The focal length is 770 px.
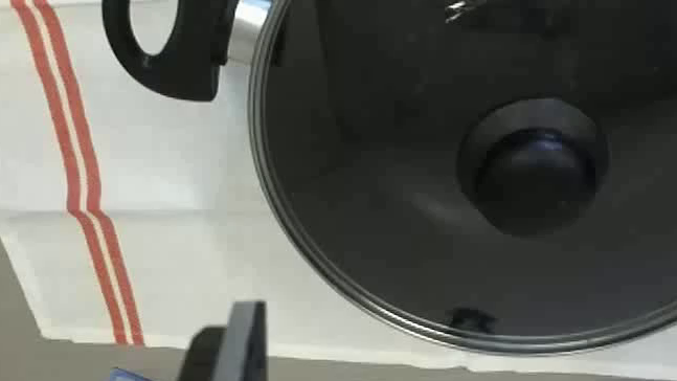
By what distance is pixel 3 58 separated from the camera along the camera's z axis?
19.03 inches

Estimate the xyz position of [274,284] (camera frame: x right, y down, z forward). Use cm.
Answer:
(-4.5, 6.7, 54.1)

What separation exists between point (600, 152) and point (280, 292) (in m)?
0.29

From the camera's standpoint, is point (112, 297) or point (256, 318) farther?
point (112, 297)

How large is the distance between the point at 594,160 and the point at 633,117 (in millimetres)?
30

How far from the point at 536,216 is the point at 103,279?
37.1 centimetres

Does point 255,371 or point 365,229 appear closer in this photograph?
point 255,371

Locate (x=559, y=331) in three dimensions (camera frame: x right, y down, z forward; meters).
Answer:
(0.109, 0.070, 0.377)

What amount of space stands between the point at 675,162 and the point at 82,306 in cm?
44.1

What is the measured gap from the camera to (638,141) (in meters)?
0.32

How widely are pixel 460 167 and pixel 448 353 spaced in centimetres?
25.6

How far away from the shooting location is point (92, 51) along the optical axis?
47.2 centimetres

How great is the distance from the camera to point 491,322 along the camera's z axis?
0.38m

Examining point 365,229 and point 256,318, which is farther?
point 365,229

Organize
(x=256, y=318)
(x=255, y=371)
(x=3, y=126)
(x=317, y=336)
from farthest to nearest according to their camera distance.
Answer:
(x=317, y=336) → (x=3, y=126) → (x=256, y=318) → (x=255, y=371)

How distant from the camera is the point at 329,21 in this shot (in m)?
0.32

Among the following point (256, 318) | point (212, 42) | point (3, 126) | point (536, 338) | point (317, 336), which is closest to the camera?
point (256, 318)

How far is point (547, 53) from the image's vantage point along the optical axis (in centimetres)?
30.3

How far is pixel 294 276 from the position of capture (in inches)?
21.05

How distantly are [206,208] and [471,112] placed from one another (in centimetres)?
24.7

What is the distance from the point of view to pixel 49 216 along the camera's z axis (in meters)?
0.54

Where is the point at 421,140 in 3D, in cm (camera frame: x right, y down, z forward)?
(3.6, -2.1, 33.4)

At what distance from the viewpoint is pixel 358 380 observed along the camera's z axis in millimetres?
576
